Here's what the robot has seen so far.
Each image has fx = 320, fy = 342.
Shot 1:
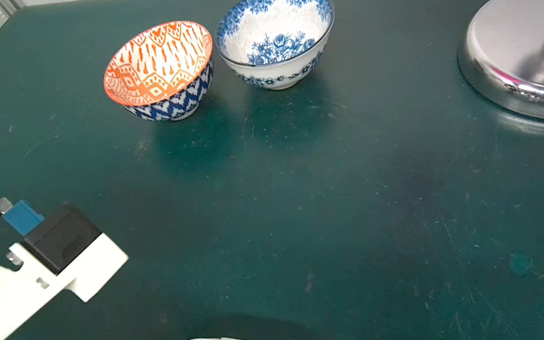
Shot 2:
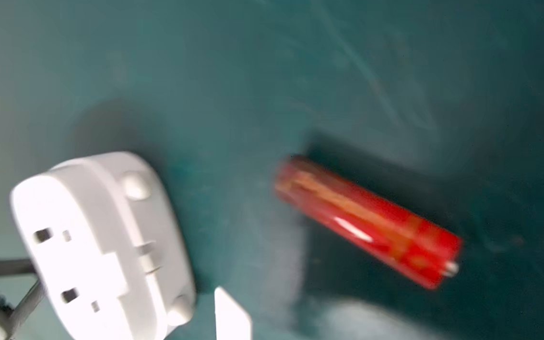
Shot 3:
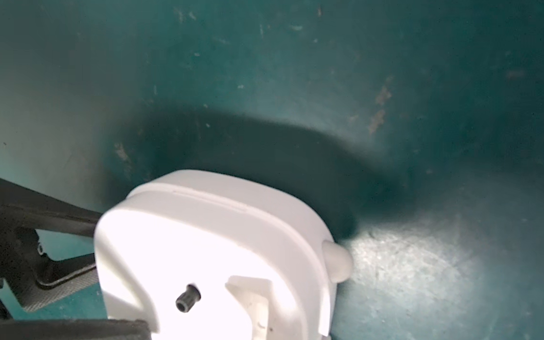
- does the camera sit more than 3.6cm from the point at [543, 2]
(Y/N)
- Y
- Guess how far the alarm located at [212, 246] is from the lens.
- 9.6cm
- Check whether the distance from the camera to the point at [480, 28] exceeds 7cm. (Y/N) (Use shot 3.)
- Y
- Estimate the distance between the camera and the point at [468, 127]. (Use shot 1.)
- 30.9cm
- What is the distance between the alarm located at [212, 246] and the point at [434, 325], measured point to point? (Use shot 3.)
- 8.9cm
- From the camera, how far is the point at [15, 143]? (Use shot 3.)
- 19.0cm
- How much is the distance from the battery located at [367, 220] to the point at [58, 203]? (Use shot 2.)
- 11.9cm
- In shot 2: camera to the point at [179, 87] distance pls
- 12.9cm
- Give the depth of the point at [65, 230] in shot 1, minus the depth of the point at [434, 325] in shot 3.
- 4.1cm
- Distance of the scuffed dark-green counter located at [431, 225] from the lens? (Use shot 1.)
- 25.9cm
